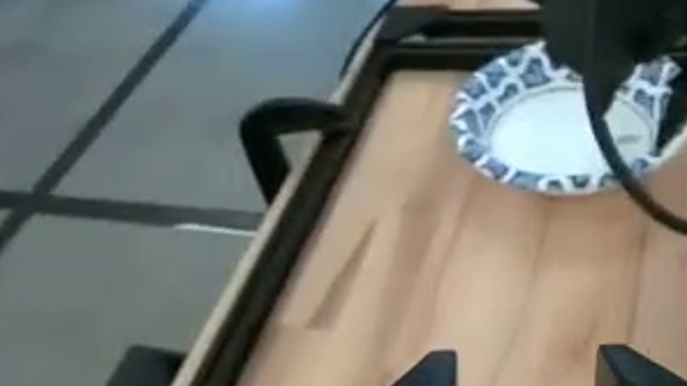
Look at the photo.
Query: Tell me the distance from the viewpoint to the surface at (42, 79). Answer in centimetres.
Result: 270.9 cm
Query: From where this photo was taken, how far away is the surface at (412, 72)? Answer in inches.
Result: 27.9 in
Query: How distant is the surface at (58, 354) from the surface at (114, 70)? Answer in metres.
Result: 1.174 m
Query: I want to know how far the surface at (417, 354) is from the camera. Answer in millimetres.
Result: 474 mm
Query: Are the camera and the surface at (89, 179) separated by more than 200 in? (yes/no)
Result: No
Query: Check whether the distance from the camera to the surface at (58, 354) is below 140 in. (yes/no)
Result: Yes
